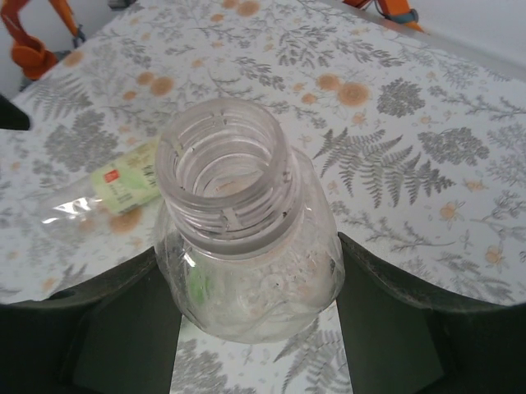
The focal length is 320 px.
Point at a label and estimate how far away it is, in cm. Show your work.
Pixel: (125, 184)
Endpoints: (121, 155), (146, 202)
Apparent size = sqrt((146 - 121)^2 + (202 - 155)^2) = 53 px
Physical size: about 6.3 cm
Distance from the camera = focal length * physical size / apparent size = 320 * 6.3 / 53 = 38.0 cm
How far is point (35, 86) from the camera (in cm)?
57.5
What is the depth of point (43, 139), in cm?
51.2
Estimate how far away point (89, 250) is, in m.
0.407
